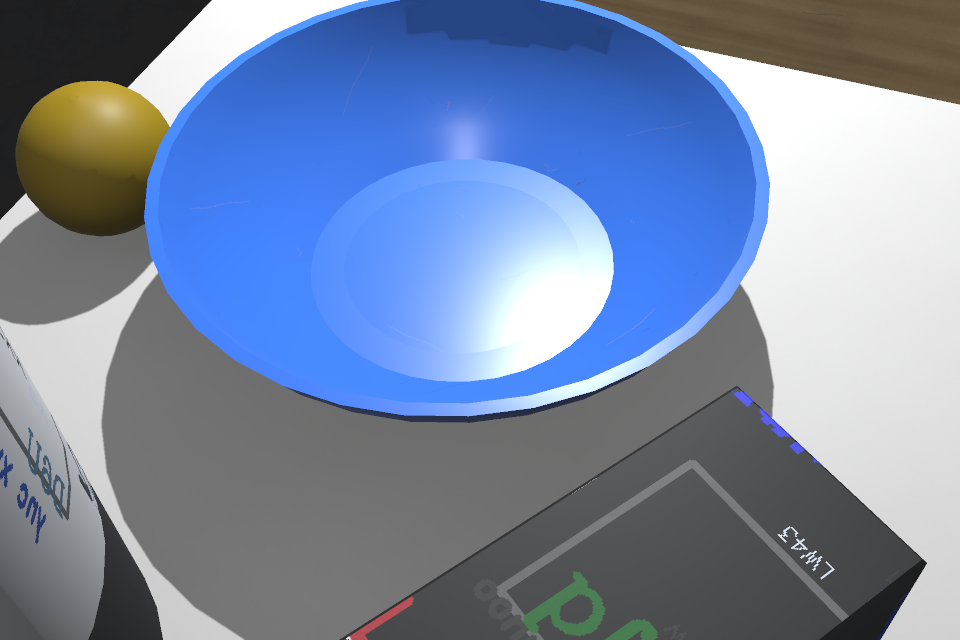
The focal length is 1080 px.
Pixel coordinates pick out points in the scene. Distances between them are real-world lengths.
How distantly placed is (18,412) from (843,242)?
208 millimetres

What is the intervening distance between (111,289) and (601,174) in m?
0.13

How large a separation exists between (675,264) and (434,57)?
0.09 m

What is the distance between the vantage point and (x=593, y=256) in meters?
0.28

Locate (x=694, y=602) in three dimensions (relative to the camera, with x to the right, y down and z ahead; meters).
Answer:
(0.035, 0.046, 0.176)

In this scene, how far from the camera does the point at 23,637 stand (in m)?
0.16

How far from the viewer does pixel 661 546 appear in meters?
0.18

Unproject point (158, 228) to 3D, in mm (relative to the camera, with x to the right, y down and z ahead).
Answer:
(-71, -20, 240)

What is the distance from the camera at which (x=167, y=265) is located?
23.2 cm

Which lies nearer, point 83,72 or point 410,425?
point 410,425

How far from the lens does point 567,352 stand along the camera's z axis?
25.4 cm

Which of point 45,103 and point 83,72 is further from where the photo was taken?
point 83,72

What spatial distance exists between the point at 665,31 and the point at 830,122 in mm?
210

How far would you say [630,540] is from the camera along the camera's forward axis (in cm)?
18.3

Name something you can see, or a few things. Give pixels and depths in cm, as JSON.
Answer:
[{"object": "ball", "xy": [90, 156], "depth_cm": 26.2}]

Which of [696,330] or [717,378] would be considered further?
[717,378]

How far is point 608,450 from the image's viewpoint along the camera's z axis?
243 millimetres

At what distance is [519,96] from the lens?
11.80 inches
